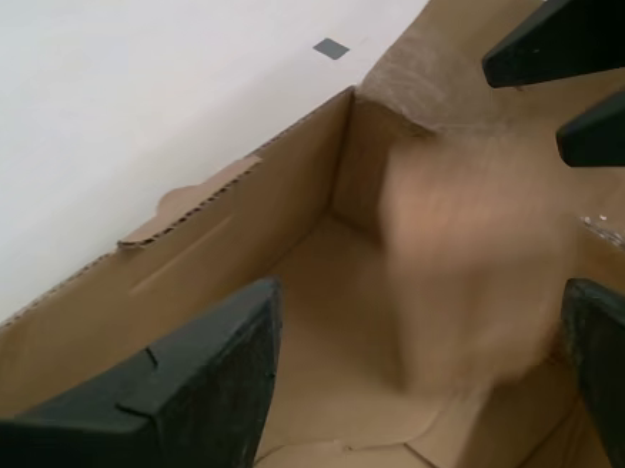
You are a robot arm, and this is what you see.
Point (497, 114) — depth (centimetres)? 25.6 cm from the camera.
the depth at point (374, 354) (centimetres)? 31.0 cm.
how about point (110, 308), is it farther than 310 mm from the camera no
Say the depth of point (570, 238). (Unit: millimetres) 256 mm, roughly.
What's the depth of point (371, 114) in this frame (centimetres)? Somewhere near 28.8 cm.
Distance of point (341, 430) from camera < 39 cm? yes
